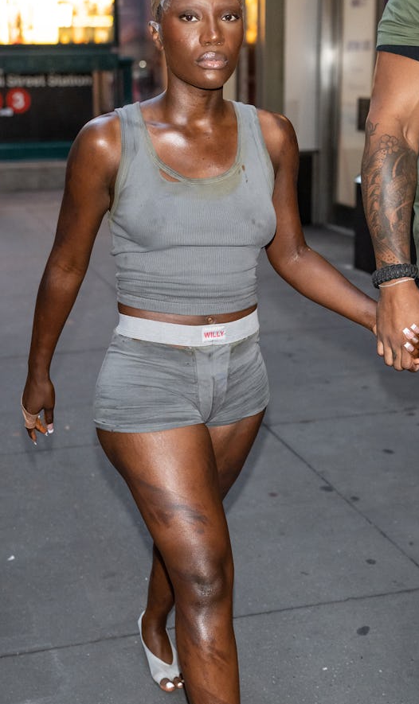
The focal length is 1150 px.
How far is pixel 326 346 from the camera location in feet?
25.0

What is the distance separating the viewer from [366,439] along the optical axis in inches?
225

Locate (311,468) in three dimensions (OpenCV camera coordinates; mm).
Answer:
(478, 547, 5328)

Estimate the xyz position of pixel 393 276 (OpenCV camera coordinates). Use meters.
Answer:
(0.44, -0.18, 2.78)

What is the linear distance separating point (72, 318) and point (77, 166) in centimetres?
578

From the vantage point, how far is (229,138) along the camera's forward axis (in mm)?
2824

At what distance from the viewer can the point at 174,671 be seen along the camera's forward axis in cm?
341

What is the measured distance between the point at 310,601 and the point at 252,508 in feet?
3.03

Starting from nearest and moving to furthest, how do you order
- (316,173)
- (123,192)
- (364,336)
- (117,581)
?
(123,192) → (117,581) → (364,336) → (316,173)

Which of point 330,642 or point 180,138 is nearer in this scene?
point 180,138

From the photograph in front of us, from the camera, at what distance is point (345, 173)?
12260 mm

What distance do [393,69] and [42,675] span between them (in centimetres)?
207

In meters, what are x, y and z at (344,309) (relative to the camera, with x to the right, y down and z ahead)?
(0.35, -0.11, 2.96)

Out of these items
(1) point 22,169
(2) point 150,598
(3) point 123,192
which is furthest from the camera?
(1) point 22,169

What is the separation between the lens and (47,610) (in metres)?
3.95

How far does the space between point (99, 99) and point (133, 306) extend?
17029mm

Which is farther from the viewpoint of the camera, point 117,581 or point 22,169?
point 22,169

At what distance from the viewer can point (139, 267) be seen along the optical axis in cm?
276

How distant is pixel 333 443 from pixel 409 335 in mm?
3010

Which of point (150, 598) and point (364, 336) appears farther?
point (364, 336)

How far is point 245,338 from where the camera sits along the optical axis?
2847 millimetres

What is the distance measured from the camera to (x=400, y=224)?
9.38 feet

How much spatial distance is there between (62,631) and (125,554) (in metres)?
0.64
